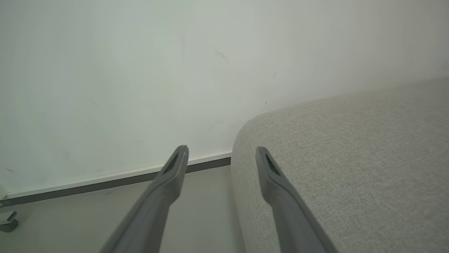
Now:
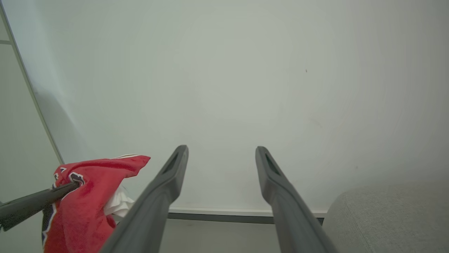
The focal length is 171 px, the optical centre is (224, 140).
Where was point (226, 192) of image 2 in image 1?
[138, 148]
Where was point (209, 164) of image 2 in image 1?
[108, 118]
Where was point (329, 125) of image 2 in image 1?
[236, 57]
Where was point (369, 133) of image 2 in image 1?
[273, 64]
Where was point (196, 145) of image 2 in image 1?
[82, 95]
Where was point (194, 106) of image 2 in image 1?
[62, 38]
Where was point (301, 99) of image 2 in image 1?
[202, 24]
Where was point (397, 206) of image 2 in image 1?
[287, 123]
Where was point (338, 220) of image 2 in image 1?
[238, 148]
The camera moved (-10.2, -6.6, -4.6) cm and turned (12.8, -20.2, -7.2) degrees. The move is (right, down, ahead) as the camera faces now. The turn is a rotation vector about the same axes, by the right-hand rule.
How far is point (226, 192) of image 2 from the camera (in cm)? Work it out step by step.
Match in image 1: (138, 148)
Lens distortion: small
Without the rotation = (138, 148) rotated by (-12.8, 20.2, 7.2) degrees = (201, 178)
Shift in x = 201 - 226 = -25 px
Pixels from centre = 201 - 224 = -23 px
Depth = (focal length × move right - pixels from centre × move ahead) / shift = (171 × (-10.2) - (-23) × (-4.6)) / (-25) = (-1744.2 - 105.8) / (-25) = -1850 / (-25) = 74.0 cm
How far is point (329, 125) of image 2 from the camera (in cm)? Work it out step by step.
Match in image 1: (236, 57)
Lens distortion: small
Without the rotation = (236, 57) rotated by (-12.8, 20.2, 7.2) degrees = (306, 101)
Shift in y = 101 - 125 = -24 px
Pixels from centre = 101 - 140 = -39 px
Depth = (focal length × move down - pixels from centre × move ahead) / shift = (171 × (-6.6) - (-39) × (-4.6)) / (-24) = (-1128.6 - 179.4) / (-24) = -1308 / (-24) = 54.5 cm
